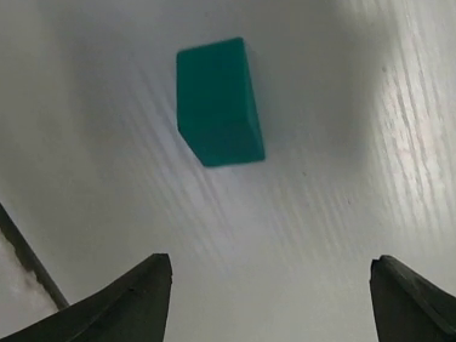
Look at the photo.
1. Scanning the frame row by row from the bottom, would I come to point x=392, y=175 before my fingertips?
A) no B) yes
A
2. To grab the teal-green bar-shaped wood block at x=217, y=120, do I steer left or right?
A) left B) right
A
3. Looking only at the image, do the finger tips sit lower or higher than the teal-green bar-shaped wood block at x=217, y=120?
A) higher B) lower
B
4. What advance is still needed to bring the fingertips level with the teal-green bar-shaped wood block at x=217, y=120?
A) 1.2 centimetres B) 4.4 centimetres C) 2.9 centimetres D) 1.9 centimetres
B
